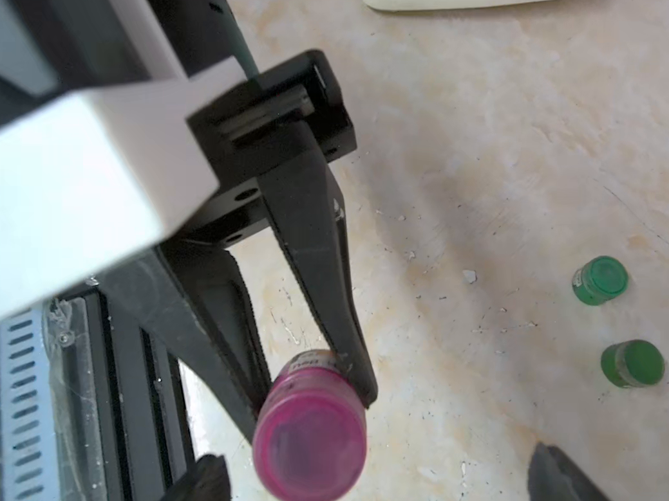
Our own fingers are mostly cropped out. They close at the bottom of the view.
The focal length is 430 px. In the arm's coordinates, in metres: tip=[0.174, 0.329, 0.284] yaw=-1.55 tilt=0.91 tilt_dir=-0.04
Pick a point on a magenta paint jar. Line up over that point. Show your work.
Magenta paint jar: pixel (312, 415)
Going straight down, the gripper lands at: (370, 468)
Error right in the picture ≈ -0.018 m
Error up in the picture ≈ 0.013 m
Picture right, in the arm's axes = (cos(yaw), sin(yaw)) = (cos(-1.55), sin(-1.55)) = (0.021, -1.000)
Picture up, in the arm's axes = (-sin(yaw), cos(yaw)) = (1.000, 0.021)
Move = error right · picture right + error up · picture up = -0.018 · (0.021, -1.000) + 0.013 · (1.000, 0.021) = (0.013, 0.018) m
New position = tip + move = (0.174, 0.329) + (0.013, 0.018) = (0.187, 0.347) m
Length of the move = √(0.013² + 0.018²) = 0.022 m
Lined up already (within 0.02 m)? 0.022 ≥ 0.02, so no
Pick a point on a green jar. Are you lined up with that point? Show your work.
Green jar: pixel (600, 281)
Going straight down, the gripper lands at: (370, 468)
Error right in the picture ≈ 0.201 m
Error up in the picture ≈ 0.124 m
Picture right, in the arm's axes = (cos(yaw), sin(yaw)) = (cos(-1.55), sin(-1.55)) = (0.021, -1.000)
Picture up, in the arm's axes = (-sin(yaw), cos(yaw)) = (1.000, 0.021)
Move = error right · picture right + error up · picture up = 0.201 · (0.021, -1.000) + 0.124 · (1.000, 0.021) = (0.128, -0.198) m
New position = tip + move = (0.174, 0.329) + (0.128, -0.198) = (0.302, 0.131) m
Length of the move = √(0.128² + (-0.198)²) = 0.236 m
Lined up (within 0.02 m)? 0.236 ≥ 0.02, so no
